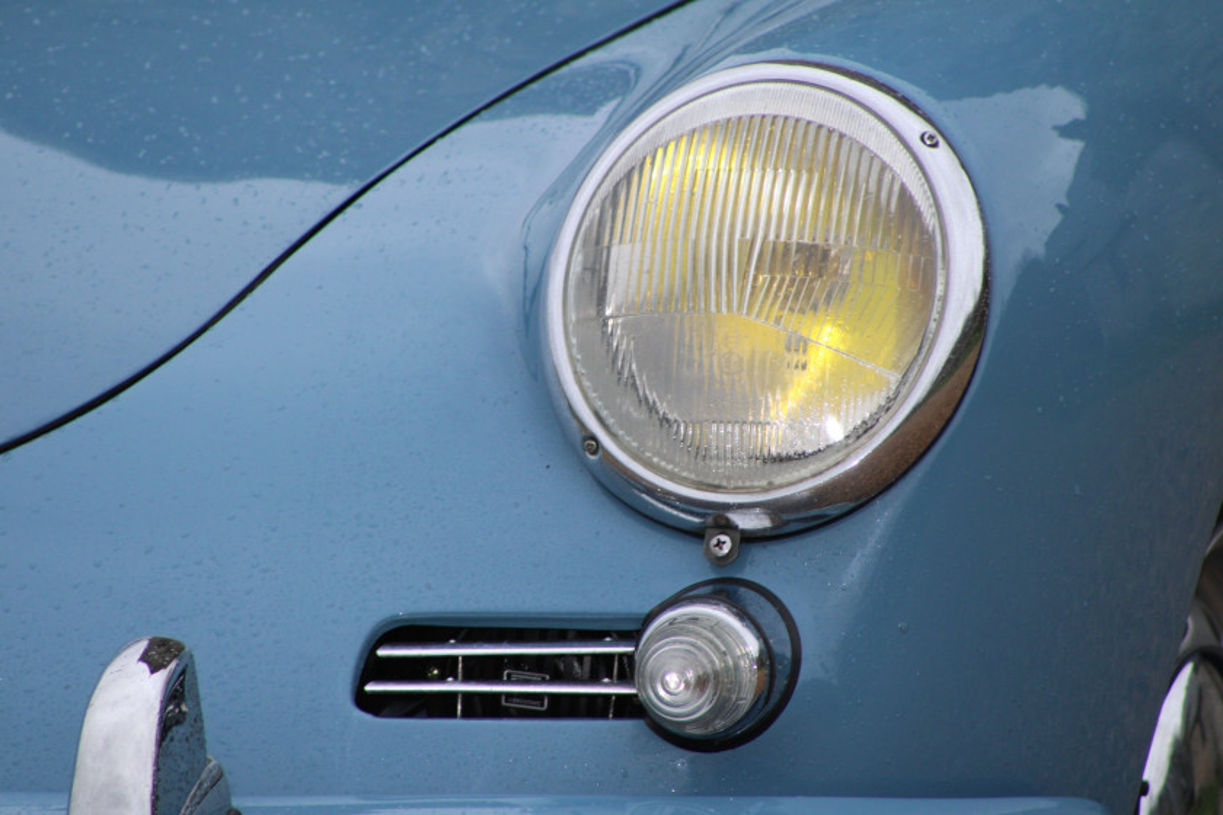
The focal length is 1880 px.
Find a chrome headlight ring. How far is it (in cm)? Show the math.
Location: (817, 283)
Endpoints: (651, 514), (878, 86)
Size in the image = sqrt((878 - 651)^2 + (514 - 86)^2) = 484 px
True size ≈ 19.2 cm
Distance from the camera = focal length * true size / size in the image = 1880 * 19.2 / 484 = 74.6 cm
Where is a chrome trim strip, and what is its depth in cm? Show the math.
Location: (505, 689)
Endpoints: (366, 686), (634, 689)
Size in the image = sqrt((634 - 366)^2 + (689 - 686)^2) = 268 px
True size ≈ 10.9 cm
Distance from the camera = focal length * true size / size in the image = 1880 * 10.9 / 268 = 76.5 cm
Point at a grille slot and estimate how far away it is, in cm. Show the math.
Location: (500, 673)
Endpoints: (363, 673), (631, 673)
Size in the image = 631 - 363 = 268 px
True size ≈ 11.1 cm
Distance from the camera = focal length * true size / size in the image = 1880 * 11.1 / 268 = 77.9 cm
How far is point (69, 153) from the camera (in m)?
0.903
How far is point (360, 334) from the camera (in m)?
0.823
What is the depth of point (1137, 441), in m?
0.773
